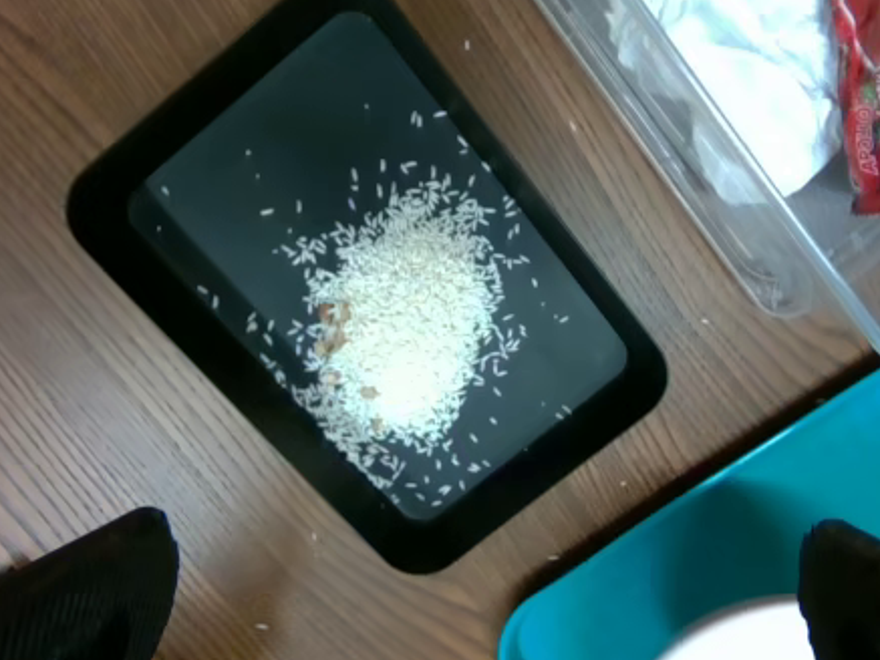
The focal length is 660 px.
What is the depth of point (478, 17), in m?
0.338
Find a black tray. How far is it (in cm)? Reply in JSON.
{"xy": [290, 119], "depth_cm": 34.0}
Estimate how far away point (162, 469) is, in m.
0.375
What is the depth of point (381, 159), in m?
0.348
